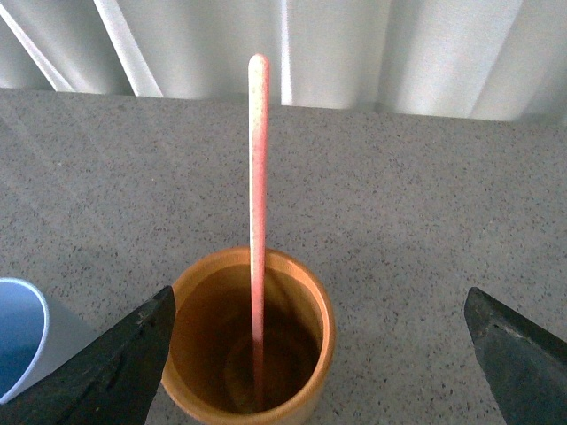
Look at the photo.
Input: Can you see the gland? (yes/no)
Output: No.
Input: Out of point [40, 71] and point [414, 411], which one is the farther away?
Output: Point [40, 71].
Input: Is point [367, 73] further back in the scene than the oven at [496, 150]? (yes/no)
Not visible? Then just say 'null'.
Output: null
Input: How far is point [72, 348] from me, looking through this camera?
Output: ~197 mm.
